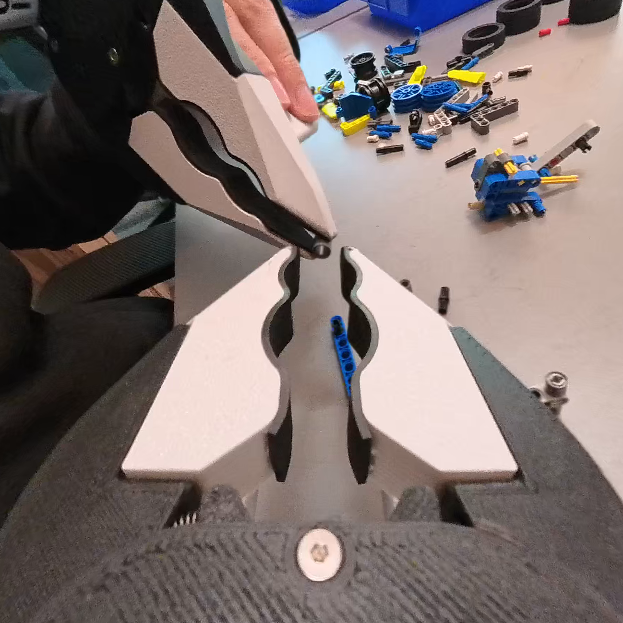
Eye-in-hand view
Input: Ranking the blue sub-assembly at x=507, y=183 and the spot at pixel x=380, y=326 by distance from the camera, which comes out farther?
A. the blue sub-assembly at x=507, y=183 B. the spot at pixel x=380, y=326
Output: A.
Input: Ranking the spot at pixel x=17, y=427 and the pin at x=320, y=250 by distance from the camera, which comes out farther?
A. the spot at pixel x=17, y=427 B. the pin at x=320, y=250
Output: A.
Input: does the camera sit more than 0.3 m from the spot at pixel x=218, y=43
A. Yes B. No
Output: B.
